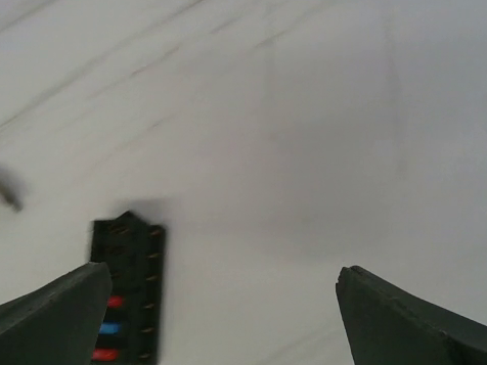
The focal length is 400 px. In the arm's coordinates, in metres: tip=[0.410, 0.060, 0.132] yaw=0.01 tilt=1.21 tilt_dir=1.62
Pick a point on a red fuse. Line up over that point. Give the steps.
Red fuse: at (101, 354)
Going straight down, the gripper lands at: (244, 311)
Error right in the picture ≈ -0.080 m
Error up in the picture ≈ -0.027 m
Picture right, in the arm's axes = (cos(yaw), sin(yaw)) = (cos(0.01), sin(0.01)) = (1.000, 0.010)
Picture up, in the arm's axes = (-sin(yaw), cos(yaw)) = (-0.010, 1.000)
Move = error right × picture right + error up × picture up = -0.080 × (1.000, 0.010) + (-0.027) × (-0.010, 1.000) = (-0.080, -0.028) m
Goal = tip + move = (0.410, 0.060) + (-0.080, -0.028) = (0.330, 0.032) m
Distance to move = √((-0.080)² + (-0.028)²) = 0.085 m
Lined up to begin with (within 0.02 m)? 0.085 ≥ 0.02, so no
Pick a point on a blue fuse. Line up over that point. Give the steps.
Blue fuse: at (116, 326)
Going straight down, the gripper lands at: (244, 311)
Error right in the picture ≈ -0.074 m
Error up in the picture ≈ -0.011 m
Picture right, in the arm's axes = (cos(yaw), sin(yaw)) = (cos(0.01), sin(0.01)) = (1.000, 0.010)
Picture up, in the arm's axes = (-sin(yaw), cos(yaw)) = (-0.010, 1.000)
Move = error right × picture right + error up × picture up = -0.074 × (1.000, 0.010) + (-0.011) × (-0.010, 1.000) = (-0.074, -0.012) m
Goal = tip + move = (0.410, 0.060) + (-0.074, -0.012) = (0.336, 0.048) m
Distance to move = √((-0.074)² + (-0.012)²) = 0.075 m
Lined up to begin with (within 0.02 m)? 0.075 ≥ 0.02, so no
